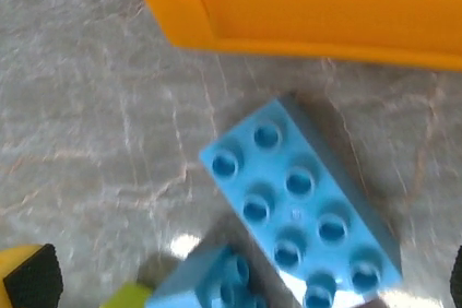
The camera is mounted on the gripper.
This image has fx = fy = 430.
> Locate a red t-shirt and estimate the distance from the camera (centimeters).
no red t-shirt in this image
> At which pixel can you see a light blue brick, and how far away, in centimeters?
column 303, row 218, 12.6 cm
